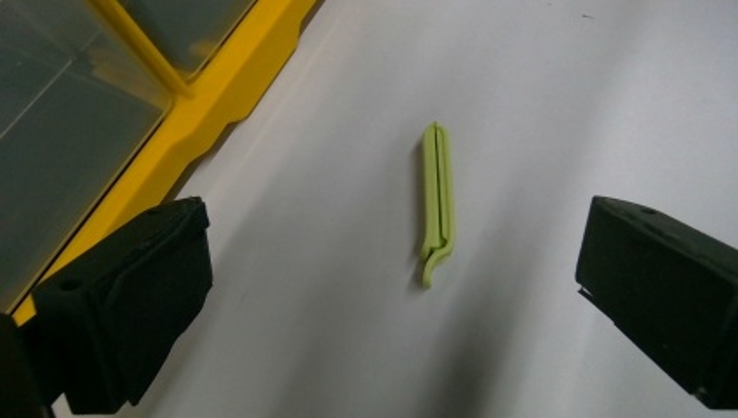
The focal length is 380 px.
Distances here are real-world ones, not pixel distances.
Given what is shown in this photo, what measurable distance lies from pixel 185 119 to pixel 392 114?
8.8 cm

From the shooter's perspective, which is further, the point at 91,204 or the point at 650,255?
the point at 91,204

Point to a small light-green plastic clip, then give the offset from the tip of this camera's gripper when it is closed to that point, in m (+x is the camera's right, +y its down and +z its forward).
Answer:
[439,202], offset (0.017, -0.010, 0.031)

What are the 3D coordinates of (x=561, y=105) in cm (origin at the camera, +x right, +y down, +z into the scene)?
(8.4, -4.6, 16.5)

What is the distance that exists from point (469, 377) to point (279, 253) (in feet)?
0.279

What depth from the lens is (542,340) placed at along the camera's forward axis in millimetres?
131

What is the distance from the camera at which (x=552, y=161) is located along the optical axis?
0.156 m

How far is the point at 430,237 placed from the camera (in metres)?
0.138

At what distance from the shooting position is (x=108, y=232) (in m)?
0.142

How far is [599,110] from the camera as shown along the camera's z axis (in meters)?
0.162

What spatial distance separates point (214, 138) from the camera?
0.167 m

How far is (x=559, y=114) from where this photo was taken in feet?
0.536

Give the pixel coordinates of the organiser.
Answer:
(131, 96)

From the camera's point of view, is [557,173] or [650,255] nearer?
[650,255]

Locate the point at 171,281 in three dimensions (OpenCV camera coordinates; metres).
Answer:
(-0.040, 0.014, 0.076)

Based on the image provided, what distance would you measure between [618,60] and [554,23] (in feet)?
0.113

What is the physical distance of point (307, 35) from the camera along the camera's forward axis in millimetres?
197

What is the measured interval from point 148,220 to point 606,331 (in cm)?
14.4

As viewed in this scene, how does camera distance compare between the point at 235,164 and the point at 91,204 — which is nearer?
the point at 91,204
